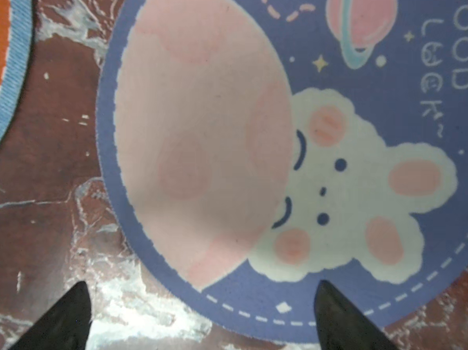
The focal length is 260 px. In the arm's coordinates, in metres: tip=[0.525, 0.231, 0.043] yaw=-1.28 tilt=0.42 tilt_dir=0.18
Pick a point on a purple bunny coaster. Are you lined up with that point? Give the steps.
Purple bunny coaster: at (320, 117)
Going straight down, the gripper lands at: (199, 267)
Gap right in the picture: about 0.049 m
Gap up in the picture: about 0.060 m
Picture right, in the arm's axes = (cos(yaw), sin(yaw)) = (cos(-1.28), sin(-1.28)) = (0.287, -0.958)
Picture up, in the arm's axes = (-sin(yaw), cos(yaw)) = (0.958, 0.287)
Move = gap right * picture right + gap up * picture up = 0.049 * (0.287, -0.958) + 0.060 * (0.958, 0.287) = (0.072, -0.030) m
New position = tip + move = (0.525, 0.231) + (0.072, -0.030) = (0.597, 0.201) m
Distance to move = sqrt(0.072^2 + (-0.030)^2) = 0.078 m
Lined up (within 0.02 m)? 0.078 >= 0.02, so no
